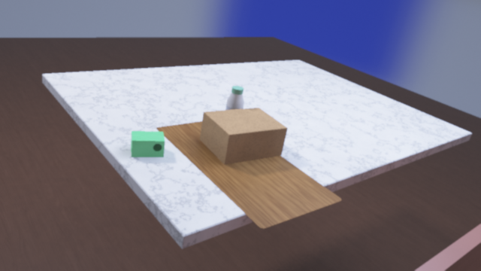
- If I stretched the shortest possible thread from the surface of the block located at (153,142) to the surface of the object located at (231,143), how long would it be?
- approx. 0.10 metres
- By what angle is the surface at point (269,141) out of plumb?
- approx. 0°
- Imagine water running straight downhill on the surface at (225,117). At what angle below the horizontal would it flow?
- approx. 0°
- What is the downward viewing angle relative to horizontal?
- approx. 25°
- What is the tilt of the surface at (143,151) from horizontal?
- approx. 90°
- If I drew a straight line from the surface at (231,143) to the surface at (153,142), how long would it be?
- approx. 0.16 metres
